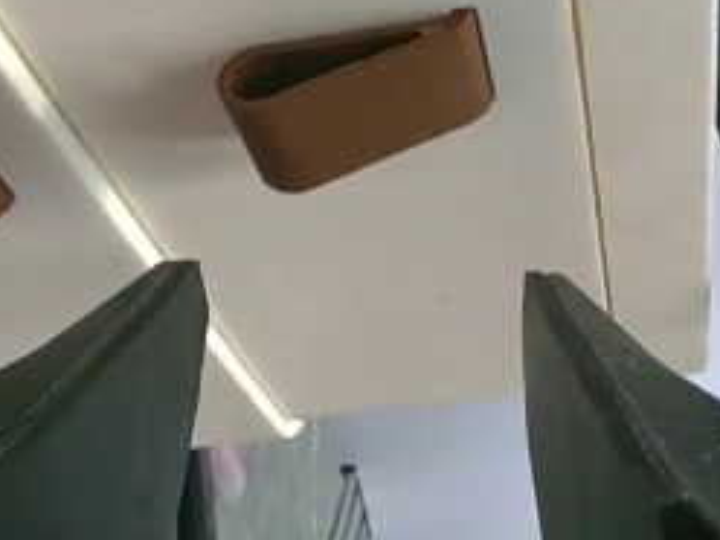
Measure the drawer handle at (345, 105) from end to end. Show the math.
True size ≈ 3.7 cm
Edges: (236, 128), (492, 75)
Size in pixels = √((492 - 236)² + (128 - 75)²) = 261 px
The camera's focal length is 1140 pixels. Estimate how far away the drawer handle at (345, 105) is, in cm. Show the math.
Distance = focal length × true size / size in pixels = 1140 × 3.7 / 261 = 16.2 cm
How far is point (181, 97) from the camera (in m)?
0.165
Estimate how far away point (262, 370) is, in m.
0.239
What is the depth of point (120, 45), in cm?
15.6
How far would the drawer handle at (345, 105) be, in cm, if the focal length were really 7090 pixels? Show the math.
Distance = focal length × true size / size in pixels = 7090 × 3.7 / 261 = 100.5 cm
